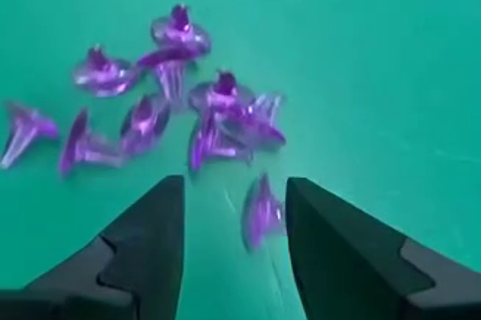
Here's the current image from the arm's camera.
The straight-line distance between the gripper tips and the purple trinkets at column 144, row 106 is 0.076 m.
